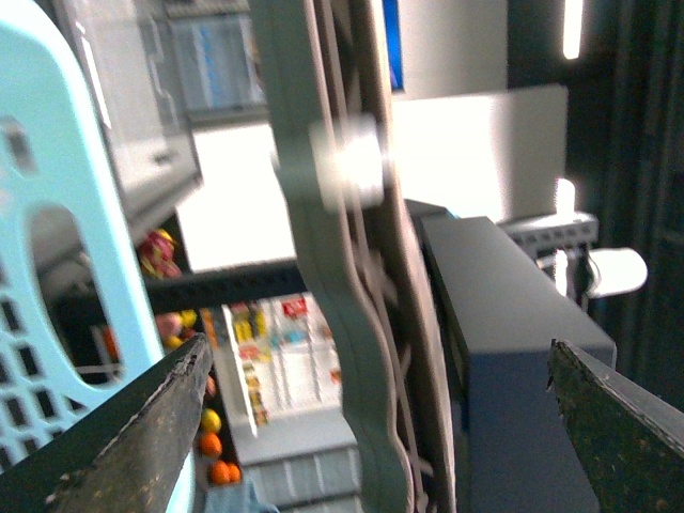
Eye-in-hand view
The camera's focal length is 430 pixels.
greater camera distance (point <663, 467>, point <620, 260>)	point <620, 260>
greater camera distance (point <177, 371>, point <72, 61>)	point <72, 61>
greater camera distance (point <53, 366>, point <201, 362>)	point <53, 366>
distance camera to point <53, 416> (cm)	24.9
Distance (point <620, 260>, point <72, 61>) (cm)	84.7
